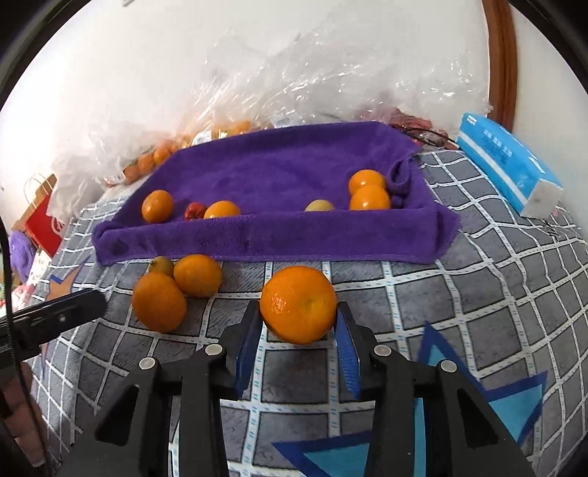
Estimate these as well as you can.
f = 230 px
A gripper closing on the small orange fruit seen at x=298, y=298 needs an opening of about 1.5 inches.
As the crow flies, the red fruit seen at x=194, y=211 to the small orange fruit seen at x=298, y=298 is 6.0 inches.
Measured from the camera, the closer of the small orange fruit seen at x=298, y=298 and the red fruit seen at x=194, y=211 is the small orange fruit.
